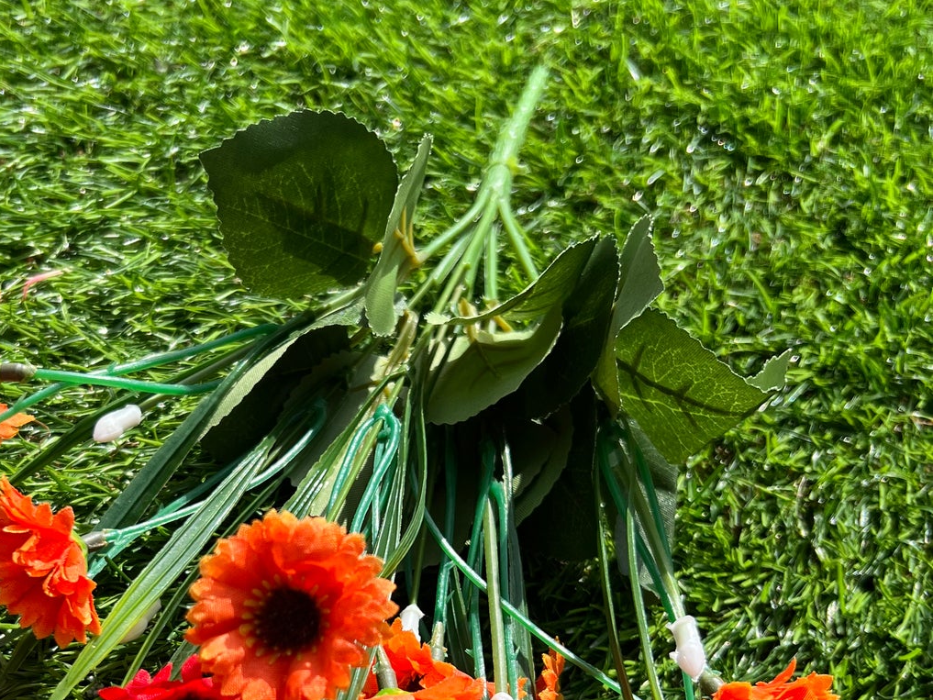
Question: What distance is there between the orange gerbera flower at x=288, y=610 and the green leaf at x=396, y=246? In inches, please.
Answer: 4.2

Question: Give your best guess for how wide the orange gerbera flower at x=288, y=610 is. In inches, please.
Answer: 1.4

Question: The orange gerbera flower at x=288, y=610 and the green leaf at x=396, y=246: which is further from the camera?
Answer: green leaf

